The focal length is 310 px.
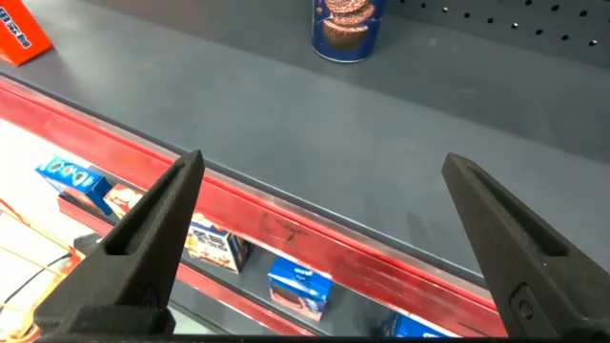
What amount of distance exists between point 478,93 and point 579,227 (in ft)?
0.499

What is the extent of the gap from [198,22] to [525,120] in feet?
1.215

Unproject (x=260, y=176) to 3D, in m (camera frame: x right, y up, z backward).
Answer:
(-0.034, -0.005, -0.251)

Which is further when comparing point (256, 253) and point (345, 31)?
point (256, 253)

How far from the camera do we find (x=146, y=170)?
282 mm

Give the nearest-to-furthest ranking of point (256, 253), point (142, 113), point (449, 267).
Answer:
point (449, 267)
point (142, 113)
point (256, 253)

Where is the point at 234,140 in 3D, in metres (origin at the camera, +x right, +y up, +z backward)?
(-0.058, 0.026, -0.271)

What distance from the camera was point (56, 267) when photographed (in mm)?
1078

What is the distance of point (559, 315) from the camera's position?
0.224 ft

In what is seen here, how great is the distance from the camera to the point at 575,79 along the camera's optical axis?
0.351 meters

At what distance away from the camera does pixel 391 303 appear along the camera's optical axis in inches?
9.66

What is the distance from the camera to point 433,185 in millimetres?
256

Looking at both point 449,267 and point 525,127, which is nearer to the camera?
point 449,267

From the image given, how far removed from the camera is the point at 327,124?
28.7cm

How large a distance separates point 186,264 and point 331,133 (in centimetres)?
45.5

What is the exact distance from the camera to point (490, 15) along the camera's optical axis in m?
0.361

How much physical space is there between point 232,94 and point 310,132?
8.7cm

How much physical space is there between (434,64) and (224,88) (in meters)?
0.229

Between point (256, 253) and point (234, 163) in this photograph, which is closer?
point (234, 163)

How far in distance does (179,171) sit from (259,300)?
0.517 m

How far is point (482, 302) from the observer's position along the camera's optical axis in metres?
0.208

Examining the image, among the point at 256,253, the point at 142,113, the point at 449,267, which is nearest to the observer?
the point at 449,267

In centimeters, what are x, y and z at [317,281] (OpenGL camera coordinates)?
(2.3, -16.8, -47.6)
